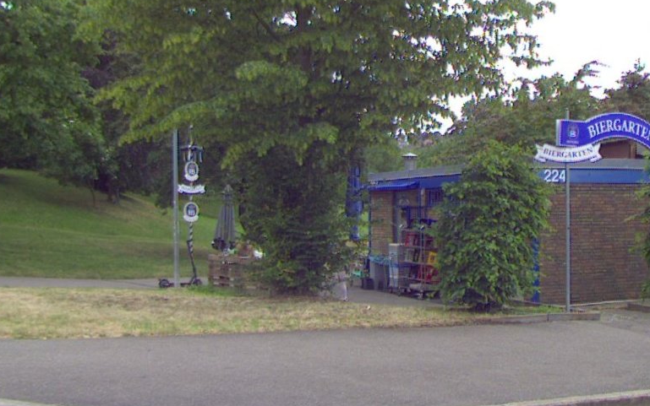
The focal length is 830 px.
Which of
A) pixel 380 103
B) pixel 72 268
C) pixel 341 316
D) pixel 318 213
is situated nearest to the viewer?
pixel 341 316

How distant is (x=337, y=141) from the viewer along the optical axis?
1463 centimetres

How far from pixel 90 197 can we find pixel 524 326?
35124mm

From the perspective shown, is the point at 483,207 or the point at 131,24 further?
the point at 131,24

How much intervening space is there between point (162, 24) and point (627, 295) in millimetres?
10484

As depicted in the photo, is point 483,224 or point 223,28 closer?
point 483,224

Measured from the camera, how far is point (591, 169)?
1628 centimetres

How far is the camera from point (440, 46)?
39.1 ft

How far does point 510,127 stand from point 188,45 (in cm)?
1783

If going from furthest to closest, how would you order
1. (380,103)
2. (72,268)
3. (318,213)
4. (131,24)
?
(72,268)
(131,24)
(318,213)
(380,103)

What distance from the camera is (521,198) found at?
12.0 meters

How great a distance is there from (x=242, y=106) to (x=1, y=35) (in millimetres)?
11106

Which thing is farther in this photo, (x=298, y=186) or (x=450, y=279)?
(x=298, y=186)

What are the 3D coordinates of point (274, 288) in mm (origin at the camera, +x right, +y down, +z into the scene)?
(-790, 1280, 13022)

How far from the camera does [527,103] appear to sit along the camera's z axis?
28.5 meters

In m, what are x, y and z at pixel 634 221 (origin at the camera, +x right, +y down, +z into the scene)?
(6.28, 0.36, 16.67)

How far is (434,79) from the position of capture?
11172 millimetres

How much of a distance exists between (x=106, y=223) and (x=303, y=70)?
25.7 metres

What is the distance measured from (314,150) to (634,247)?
19.9 feet

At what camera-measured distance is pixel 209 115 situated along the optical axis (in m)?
11.5

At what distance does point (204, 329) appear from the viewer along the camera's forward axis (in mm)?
9170

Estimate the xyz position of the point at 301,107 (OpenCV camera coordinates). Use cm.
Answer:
(-35, -137, 1249)

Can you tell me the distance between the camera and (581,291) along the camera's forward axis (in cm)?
1620
